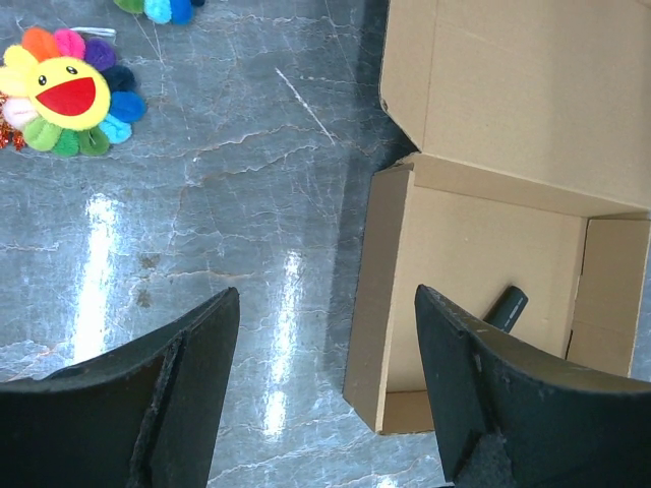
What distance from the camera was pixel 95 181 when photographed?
0.249 meters

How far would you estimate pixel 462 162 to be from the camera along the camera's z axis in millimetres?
276

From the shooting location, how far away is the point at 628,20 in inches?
12.94

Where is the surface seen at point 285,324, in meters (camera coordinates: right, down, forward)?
(-0.035, 0.060, 0.304)

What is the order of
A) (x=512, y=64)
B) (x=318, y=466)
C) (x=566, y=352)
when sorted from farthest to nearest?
(x=566, y=352)
(x=318, y=466)
(x=512, y=64)

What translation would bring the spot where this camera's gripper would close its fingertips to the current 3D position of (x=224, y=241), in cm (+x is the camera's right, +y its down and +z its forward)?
(-7.4, -2.2, 13.2)

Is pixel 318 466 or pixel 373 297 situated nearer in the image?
pixel 373 297

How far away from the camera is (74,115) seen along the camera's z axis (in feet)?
0.743

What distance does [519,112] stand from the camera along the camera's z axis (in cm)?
29.3

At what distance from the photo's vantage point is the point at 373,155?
1.042 feet

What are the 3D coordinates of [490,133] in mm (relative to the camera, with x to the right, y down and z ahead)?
(114, -80, 284)

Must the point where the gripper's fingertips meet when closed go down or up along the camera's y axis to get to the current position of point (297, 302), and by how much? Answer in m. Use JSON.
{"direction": "down", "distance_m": 0.025}

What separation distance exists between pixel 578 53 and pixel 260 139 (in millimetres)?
258

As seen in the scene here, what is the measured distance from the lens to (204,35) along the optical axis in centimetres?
26.4

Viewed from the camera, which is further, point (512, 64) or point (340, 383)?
point (340, 383)

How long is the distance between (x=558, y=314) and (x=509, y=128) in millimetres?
223

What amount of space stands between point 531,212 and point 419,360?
179mm

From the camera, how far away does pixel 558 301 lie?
0.407m

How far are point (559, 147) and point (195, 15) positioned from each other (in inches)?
11.18

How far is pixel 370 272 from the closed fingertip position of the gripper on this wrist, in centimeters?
15.7

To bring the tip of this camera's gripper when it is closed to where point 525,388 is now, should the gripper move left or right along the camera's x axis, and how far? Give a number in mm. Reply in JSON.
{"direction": "right", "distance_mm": 34}

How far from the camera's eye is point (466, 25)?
270mm

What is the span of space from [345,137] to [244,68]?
8.7 centimetres

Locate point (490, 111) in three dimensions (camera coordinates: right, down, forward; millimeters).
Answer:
(114, -96, 283)

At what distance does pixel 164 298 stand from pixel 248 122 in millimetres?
135

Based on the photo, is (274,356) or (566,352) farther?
(566,352)

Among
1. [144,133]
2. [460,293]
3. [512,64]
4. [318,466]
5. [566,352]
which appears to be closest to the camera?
[144,133]
